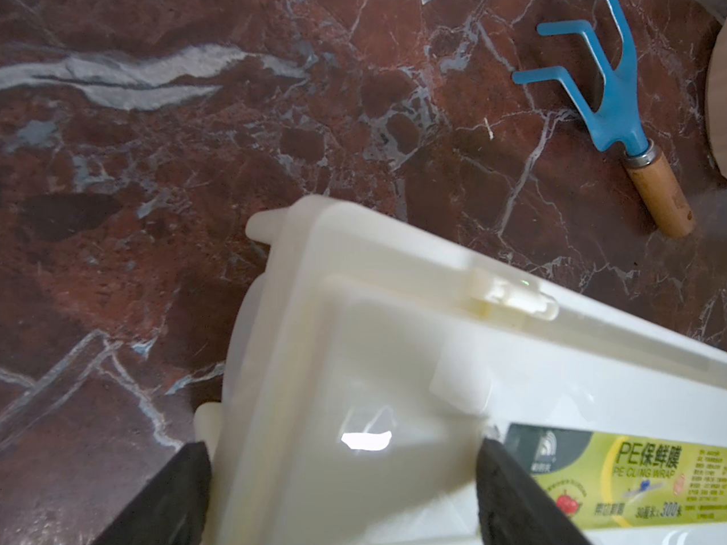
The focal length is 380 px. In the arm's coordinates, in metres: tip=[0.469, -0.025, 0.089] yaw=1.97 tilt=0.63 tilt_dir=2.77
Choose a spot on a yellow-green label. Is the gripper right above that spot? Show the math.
Yellow-green label: pixel (642, 479)
Going straight down, the gripper lands at: (340, 461)
Error right in the image ≈ 0.112 m
Error up in the image ≈ -0.029 m
Image right, in the arm's axes = (cos(yaw), sin(yaw)) = (cos(1.97), sin(1.97)) = (-0.389, 0.921)
Image up, in the arm's axes = (-sin(yaw), cos(yaw)) = (-0.921, -0.389)
Move = error right · image right + error up · image up = 0.112 · (-0.389, 0.921) + (-0.029) · (-0.921, -0.389) = (-0.017, 0.114) m
Target = tip + move = (0.469, -0.025) + (-0.017, 0.114) = (0.452, 0.089) m
Length of the move = √((-0.017)² + 0.114²) = 0.115 m
Lined up (within 0.02 m)? 0.115 ≥ 0.02, so no
